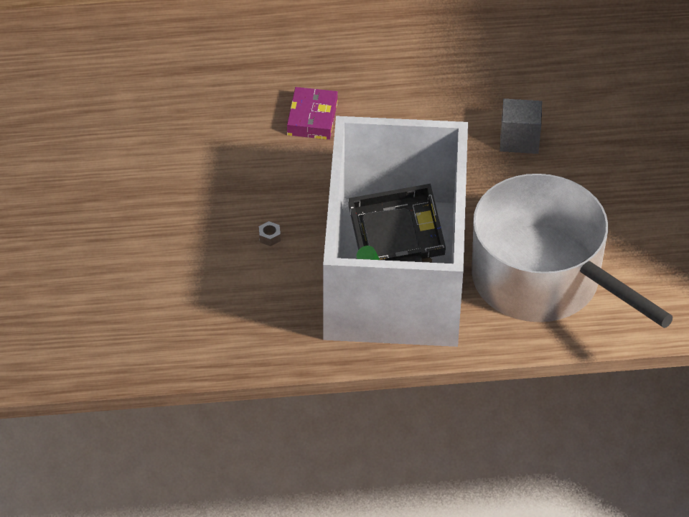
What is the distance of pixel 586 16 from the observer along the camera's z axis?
3810 millimetres

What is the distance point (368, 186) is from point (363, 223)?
141mm

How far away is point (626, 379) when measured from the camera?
4142 mm

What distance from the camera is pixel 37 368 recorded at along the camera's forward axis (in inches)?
129.99

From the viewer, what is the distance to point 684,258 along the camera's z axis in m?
3.45

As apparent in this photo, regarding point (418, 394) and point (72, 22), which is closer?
point (72, 22)

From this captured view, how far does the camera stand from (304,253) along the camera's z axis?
11.330 ft

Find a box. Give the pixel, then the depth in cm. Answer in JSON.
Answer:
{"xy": [520, 126], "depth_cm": 355.2}

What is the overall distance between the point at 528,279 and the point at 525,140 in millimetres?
357

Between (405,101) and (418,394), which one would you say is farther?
(418,394)

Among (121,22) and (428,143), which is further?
(121,22)

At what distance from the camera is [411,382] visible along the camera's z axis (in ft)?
10.86

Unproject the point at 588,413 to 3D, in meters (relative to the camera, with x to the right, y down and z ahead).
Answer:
(0.443, 0.281, 4.090)

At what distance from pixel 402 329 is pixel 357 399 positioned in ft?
2.67

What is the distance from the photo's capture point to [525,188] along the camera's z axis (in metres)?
3.43

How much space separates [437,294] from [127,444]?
3.240 feet

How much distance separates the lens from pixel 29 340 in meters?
3.34

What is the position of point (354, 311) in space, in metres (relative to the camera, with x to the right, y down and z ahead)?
(0.014, 0.078, 3.288)
